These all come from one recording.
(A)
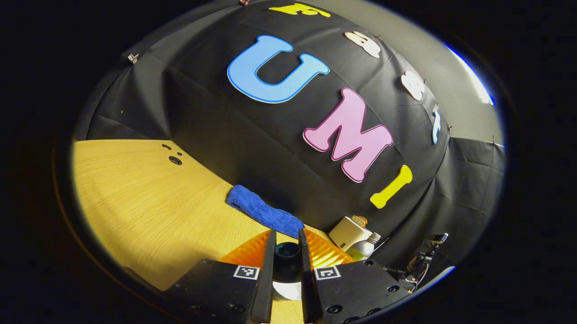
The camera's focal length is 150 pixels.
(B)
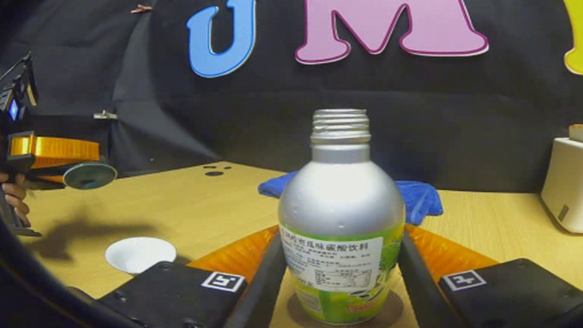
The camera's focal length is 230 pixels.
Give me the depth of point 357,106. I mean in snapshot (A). The depth is 511 millimetres.
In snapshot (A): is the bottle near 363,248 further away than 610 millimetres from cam no
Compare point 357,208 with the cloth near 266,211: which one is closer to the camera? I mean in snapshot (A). The cloth near 266,211 is closer to the camera.
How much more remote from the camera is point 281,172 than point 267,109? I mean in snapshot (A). It's 82 millimetres deeper.
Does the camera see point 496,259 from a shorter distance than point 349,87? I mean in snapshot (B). yes
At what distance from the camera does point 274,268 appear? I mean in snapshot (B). I'd estimate 108 millimetres.
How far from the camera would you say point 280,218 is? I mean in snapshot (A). It's about 519 millimetres away.
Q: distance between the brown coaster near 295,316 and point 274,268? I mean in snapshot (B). Looks like 97 millimetres.
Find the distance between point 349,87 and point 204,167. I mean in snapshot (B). Best guess: 560 millimetres.
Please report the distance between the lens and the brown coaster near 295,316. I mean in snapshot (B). Roughly 151 millimetres from the viewpoint.
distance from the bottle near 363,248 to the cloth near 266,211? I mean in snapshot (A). About 360 millimetres.
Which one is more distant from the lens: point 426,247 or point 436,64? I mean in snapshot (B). My answer is point 436,64.
